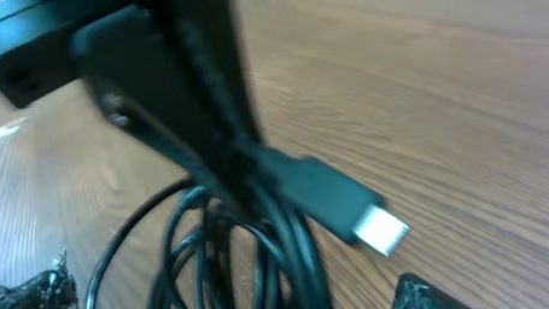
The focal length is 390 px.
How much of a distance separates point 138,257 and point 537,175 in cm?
37.6

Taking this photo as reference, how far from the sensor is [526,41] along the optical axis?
519 mm

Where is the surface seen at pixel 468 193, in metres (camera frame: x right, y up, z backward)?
(0.166, -0.034, -0.354)

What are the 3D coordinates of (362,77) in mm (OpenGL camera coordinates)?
(121, 107, -559)

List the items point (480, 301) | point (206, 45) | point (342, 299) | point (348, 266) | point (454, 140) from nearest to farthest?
point (206, 45) → point (480, 301) → point (342, 299) → point (348, 266) → point (454, 140)

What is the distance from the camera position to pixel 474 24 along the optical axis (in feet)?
1.923

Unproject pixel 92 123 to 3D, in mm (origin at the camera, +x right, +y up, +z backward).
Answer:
(-343, 58, -707)

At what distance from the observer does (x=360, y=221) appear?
0.082 meters

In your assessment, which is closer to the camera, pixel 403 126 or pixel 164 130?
pixel 164 130

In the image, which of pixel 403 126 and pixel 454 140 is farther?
pixel 403 126

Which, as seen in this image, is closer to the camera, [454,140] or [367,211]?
[367,211]

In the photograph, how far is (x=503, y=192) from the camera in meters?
0.346

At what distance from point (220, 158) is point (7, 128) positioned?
0.898m

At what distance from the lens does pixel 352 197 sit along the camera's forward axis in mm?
85

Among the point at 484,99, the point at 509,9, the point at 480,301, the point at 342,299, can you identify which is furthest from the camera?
the point at 509,9

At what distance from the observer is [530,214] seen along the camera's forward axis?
12.76 inches

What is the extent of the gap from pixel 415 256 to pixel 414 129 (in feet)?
0.546

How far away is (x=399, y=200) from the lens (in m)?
0.367

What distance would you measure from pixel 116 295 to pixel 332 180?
1.132 ft

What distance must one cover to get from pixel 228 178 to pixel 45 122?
0.808 m

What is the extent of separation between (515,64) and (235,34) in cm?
47.3

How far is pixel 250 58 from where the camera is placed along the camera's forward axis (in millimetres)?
731

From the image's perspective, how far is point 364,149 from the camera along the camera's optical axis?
437mm
